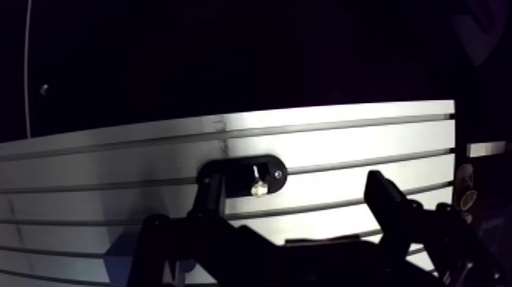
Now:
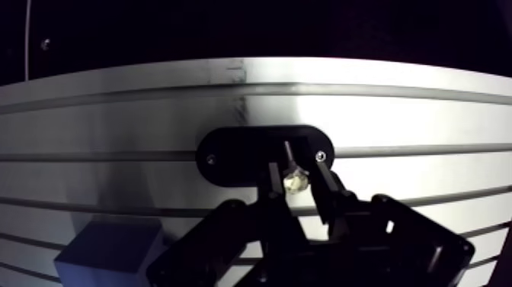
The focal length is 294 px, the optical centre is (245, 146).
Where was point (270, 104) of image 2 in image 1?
[244, 143]
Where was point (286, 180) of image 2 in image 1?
[252, 189]
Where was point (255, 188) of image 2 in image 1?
[241, 199]
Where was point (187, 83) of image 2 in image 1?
[188, 133]
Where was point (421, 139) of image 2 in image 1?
[353, 156]
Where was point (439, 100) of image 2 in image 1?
[364, 127]
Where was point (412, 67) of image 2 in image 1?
[340, 107]
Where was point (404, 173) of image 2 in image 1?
[343, 181]
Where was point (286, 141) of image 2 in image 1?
[254, 166]
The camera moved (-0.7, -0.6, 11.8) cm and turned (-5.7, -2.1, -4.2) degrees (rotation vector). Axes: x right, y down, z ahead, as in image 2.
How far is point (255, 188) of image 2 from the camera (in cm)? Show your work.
Same point in image 1: (241, 199)
Lens distortion: small
With the camera's turn undone = (241, 199) rotated by (5.7, 2.1, 4.2) degrees = (249, 169)
Disparity in y = 169 - 188 = -19 px
Pixels from centre = 169 - 146 = 23 px
Depth = (focal length * move down - pixels from centre * move ahead) / disparity = (294 * (-0.6) - 23 * 11.8) / (-19) = (-176.4 - 271.4) / (-19) = -447.8 / (-19) = 23.6 cm
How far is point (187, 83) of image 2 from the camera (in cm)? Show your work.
Same point in image 1: (188, 133)
Lens distortion: small
With the camera's turn undone = (188, 133) rotated by (5.7, 2.1, 4.2) degrees = (201, 100)
Disparity in y = 100 - 83 = 17 px
Pixels from centre = 100 - 146 = -46 px
Depth = (focal length * move down - pixels from centre * move ahead) / disparity = (294 * (-0.6) - (-46) * 11.8) / 17 = (-176.4 - (-542.8)) / 17 = 366.4 / 17 = 21.6 cm
